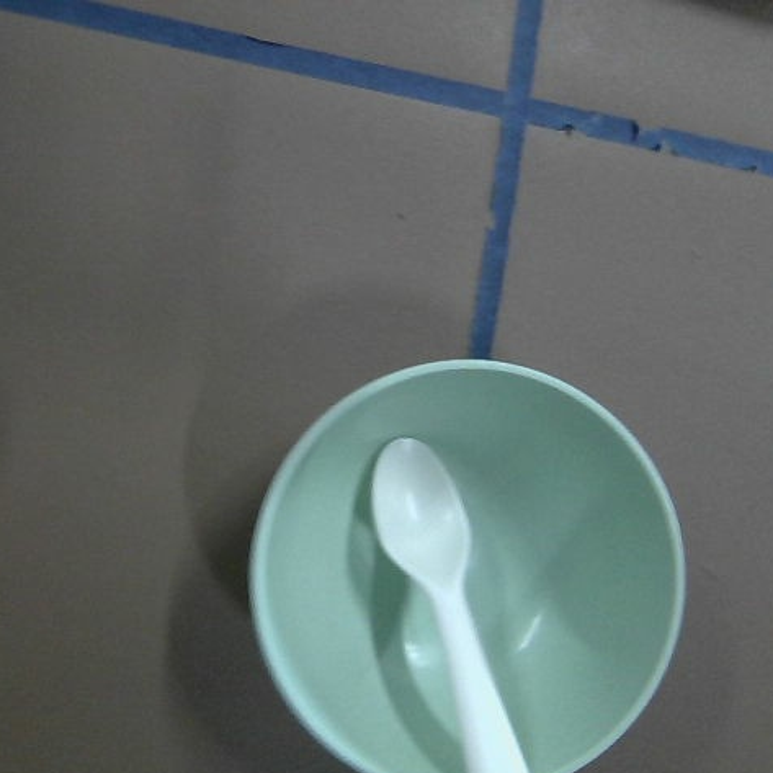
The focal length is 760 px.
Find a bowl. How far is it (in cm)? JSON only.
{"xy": [585, 525], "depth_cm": 26.3}
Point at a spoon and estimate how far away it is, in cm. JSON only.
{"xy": [430, 548], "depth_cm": 27.5}
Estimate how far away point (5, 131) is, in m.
0.269
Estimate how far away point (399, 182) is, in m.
0.285
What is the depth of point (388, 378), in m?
0.231
